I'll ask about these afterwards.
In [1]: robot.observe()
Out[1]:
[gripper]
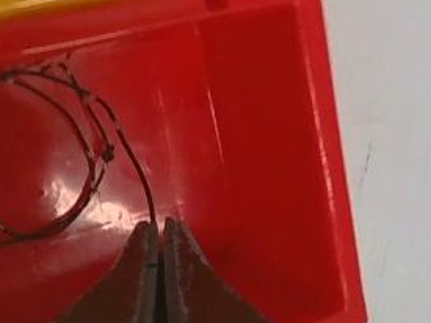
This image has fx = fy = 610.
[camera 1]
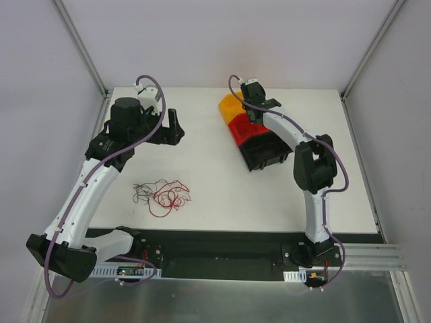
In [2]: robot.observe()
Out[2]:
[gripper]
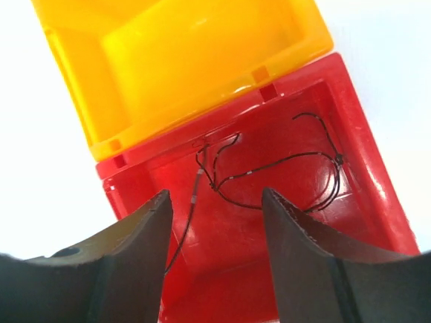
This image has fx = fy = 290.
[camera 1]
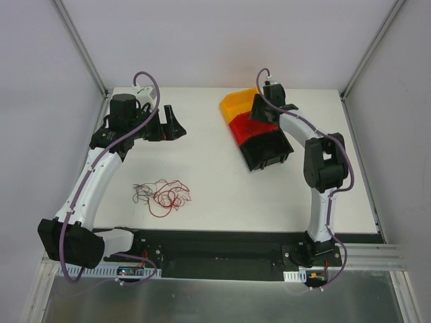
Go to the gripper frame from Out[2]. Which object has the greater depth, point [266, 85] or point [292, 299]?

Point [266, 85].

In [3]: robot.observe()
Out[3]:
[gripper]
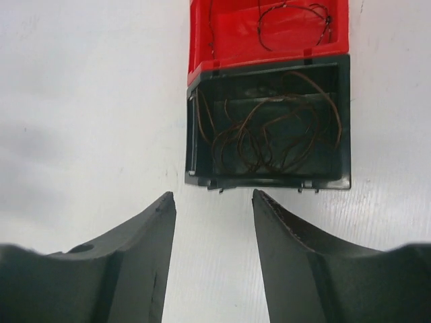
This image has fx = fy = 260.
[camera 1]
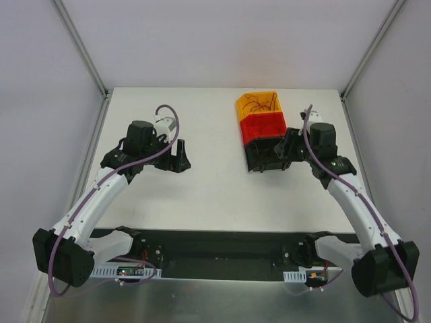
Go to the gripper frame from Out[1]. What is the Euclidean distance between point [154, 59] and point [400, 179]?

14.0 centimetres.

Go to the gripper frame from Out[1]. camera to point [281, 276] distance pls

23.4 centimetres.

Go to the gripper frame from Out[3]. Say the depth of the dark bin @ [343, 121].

22.4 centimetres.

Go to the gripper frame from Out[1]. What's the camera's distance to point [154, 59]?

24.7 centimetres.

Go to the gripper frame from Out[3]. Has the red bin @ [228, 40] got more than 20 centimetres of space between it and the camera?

Yes.

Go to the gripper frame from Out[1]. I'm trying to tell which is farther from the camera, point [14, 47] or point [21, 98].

Point [21, 98].

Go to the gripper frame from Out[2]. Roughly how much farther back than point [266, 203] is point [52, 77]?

12.8 centimetres.

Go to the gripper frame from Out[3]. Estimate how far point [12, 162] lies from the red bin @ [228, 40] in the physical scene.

44.1 centimetres.

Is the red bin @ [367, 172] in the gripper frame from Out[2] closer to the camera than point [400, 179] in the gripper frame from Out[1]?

Yes.

